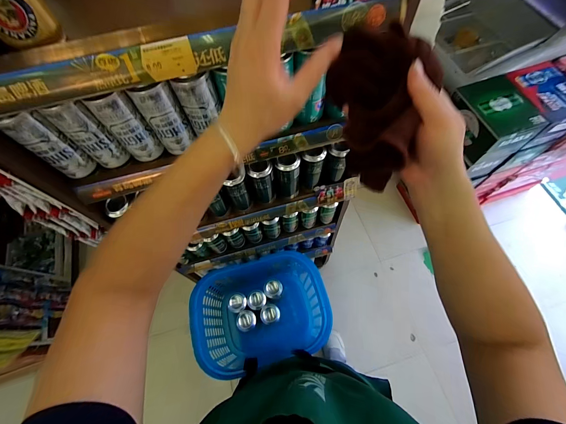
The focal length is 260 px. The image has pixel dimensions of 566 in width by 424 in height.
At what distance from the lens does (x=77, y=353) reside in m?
0.227

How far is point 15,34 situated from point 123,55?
0.354ft

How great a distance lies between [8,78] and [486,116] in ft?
4.287

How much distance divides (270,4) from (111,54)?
22.7cm

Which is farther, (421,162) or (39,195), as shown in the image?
(39,195)

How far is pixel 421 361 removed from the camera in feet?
4.319

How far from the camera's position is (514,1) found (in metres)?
1.308

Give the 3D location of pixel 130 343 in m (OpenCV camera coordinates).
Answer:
(-0.151, 0.131, 0.254)

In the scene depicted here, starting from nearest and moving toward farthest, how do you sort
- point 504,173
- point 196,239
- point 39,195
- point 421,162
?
1. point 421,162
2. point 39,195
3. point 196,239
4. point 504,173

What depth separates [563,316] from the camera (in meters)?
1.550

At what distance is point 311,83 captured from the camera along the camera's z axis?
231 mm

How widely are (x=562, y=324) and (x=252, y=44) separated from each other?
7.586 feet

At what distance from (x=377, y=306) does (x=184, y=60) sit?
1.597 m

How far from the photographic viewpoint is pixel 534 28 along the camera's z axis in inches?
50.49

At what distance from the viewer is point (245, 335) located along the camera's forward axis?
99.6cm

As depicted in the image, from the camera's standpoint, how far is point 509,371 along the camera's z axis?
0.274 meters

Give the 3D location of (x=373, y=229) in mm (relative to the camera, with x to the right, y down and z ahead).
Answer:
(575, 108, 1632)

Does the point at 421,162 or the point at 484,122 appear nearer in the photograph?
the point at 421,162

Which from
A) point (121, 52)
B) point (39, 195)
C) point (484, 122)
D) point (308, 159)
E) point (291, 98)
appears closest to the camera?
point (291, 98)

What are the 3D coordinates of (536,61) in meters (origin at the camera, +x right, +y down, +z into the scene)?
(1.081, -0.645, 1.094)

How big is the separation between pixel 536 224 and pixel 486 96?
4.139 ft

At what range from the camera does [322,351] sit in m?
1.334

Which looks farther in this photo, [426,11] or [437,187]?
[426,11]
